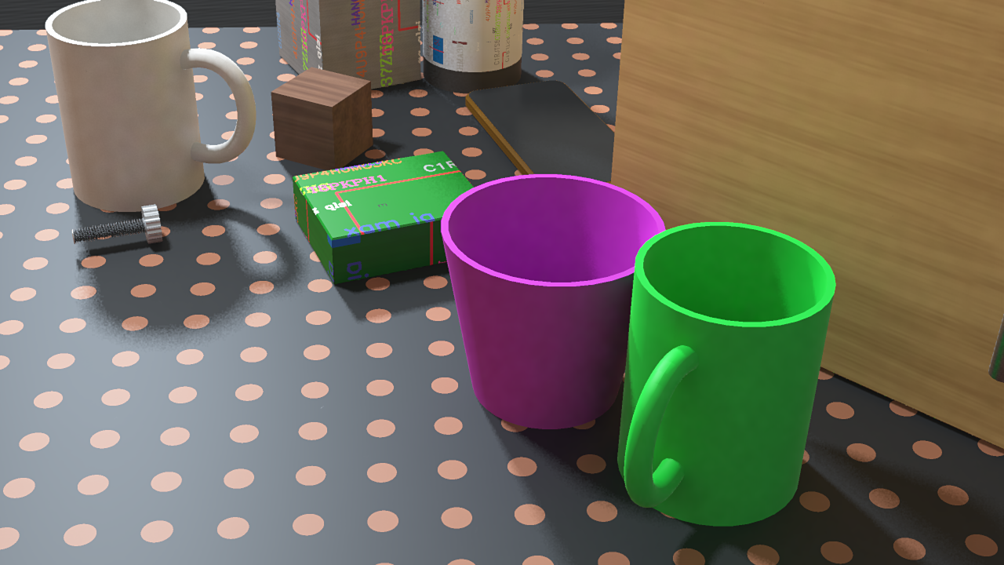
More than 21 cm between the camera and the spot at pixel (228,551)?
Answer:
yes
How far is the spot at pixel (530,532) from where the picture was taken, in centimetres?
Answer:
49.4
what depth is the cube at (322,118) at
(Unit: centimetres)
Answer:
72.2
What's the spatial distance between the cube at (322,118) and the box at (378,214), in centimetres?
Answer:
10.4
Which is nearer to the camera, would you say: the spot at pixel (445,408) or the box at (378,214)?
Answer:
spot at pixel (445,408)
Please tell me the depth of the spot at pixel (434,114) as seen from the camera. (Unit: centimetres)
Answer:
80.5
